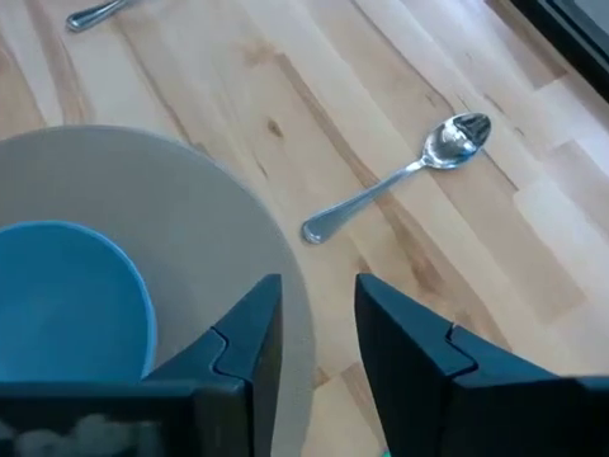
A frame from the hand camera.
How far apart, point to point, are the silver spoon seen at (392, 179) and pixel (84, 224) (cm)? 25.4
How far does the camera sit from the silver spoon seen at (392, 179) (cm)? 34.8
For pixel (94, 331) and pixel (572, 128), which is farther from the camera? pixel (572, 128)
How far is pixel (84, 224) from where the picture was taken (cm)? 32.6
So how much further back is pixel (261, 142) than pixel (348, 343), then (cm)? 5.0
Please estimate how far pixel (161, 283) lies from pixel (572, 128). Use cm. 37.6
Now find how far pixel (509, 311) is from pixel (261, 142). Use cm. 23.8
Depth of pixel (161, 283) from the viewer (cm)? 31.3
